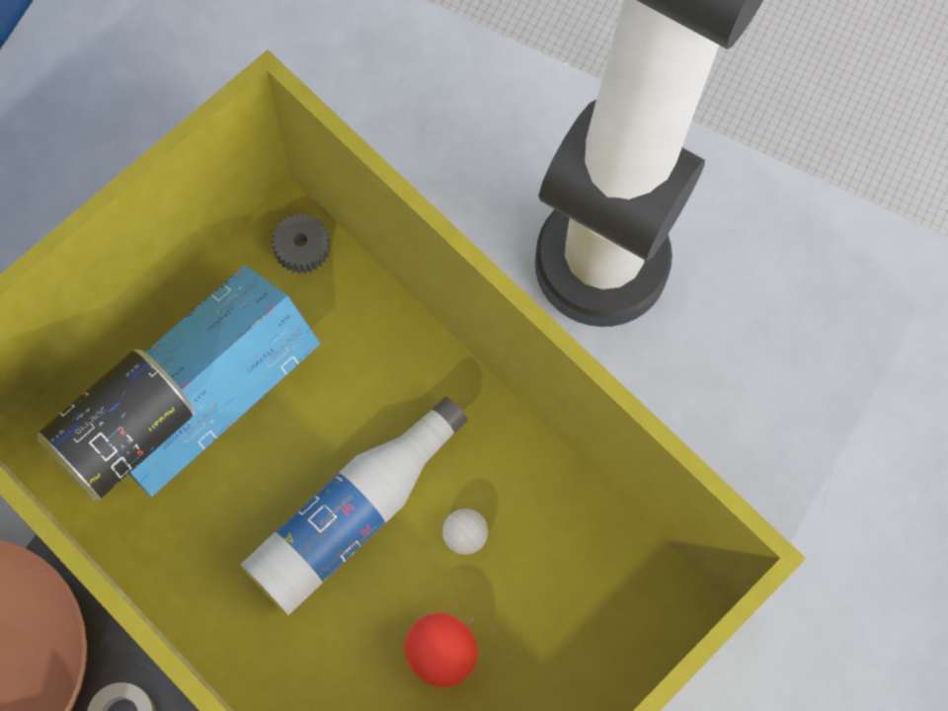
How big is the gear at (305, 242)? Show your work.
Real span ≈ 5.3 cm
Edge pixels: (272, 248), (329, 238)
Apparent span = sqrt((329 - 272)^2 + (248 - 238)^2) = 58 px
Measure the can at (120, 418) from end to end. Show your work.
Real span ≈ 11.0 cm
Edge pixels: (64, 469), (169, 376)
Apparent span = sqrt((169 - 64)^2 + (469 - 376)^2) = 140 px
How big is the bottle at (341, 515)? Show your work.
Real span ≈ 23.2 cm
Edge pixels: (263, 590), (457, 407)
Apparent span = sqrt((457 - 263)^2 + (590 - 407)^2) = 267 px
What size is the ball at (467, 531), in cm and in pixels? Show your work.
Real span ≈ 3.9 cm
Edge pixels: (442, 531), (487, 531)
Apparent span = 487 - 442 = 45 px
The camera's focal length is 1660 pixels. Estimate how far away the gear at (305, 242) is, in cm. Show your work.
Distance from the camera = focal length * real span / apparent span = 1660 * 5.3 / 58 = 151.7 cm
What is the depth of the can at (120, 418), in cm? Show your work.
Distance from the camera = focal length * real span / apparent span = 1660 * 11.0 / 140 = 130.4 cm
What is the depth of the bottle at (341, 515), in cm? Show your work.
Distance from the camera = focal length * real span / apparent span = 1660 * 23.2 / 267 = 144.2 cm
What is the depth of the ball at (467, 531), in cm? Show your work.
Distance from the camera = focal length * real span / apparent span = 1660 * 3.9 / 45 = 143.9 cm
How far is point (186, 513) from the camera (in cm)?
147.3
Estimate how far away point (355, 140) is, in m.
1.35
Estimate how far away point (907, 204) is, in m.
2.55
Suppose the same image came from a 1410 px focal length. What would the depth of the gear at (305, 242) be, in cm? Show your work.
Distance from the camera = focal length * real span / apparent span = 1410 * 5.3 / 58 = 128.8 cm
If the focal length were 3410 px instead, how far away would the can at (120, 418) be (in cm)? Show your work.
Distance from the camera = focal length * real span / apparent span = 3410 * 11.0 / 140 = 267.9 cm
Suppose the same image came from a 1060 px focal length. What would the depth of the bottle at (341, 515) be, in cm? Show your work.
Distance from the camera = focal length * real span / apparent span = 1060 * 23.2 / 267 = 92.1 cm
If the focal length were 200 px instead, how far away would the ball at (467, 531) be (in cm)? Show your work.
Distance from the camera = focal length * real span / apparent span = 200 * 3.9 / 45 = 17.3 cm
